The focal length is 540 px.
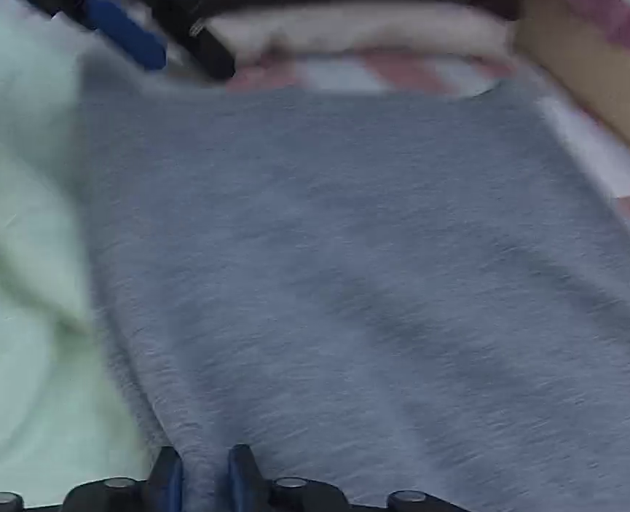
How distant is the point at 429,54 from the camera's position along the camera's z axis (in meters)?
0.482

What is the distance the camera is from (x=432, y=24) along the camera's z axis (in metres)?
0.450

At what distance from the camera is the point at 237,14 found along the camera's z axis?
374mm

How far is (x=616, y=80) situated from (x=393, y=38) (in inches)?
9.14

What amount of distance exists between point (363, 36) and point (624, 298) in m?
0.289

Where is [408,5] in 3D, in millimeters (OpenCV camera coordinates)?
(89, -217, 429)

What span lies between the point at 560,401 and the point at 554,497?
0.047m

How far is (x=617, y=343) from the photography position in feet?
0.807

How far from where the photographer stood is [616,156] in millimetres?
441

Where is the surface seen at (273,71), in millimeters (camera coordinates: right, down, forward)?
(-28, -147, 415)

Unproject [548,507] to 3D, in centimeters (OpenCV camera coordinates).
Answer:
(9.4, 9.0, 17.7)

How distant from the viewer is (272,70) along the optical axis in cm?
41.6

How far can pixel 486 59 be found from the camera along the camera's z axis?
0.511m

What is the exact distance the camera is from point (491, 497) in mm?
178

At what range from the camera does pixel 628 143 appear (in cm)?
46.9

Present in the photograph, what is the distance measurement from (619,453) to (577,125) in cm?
36.4
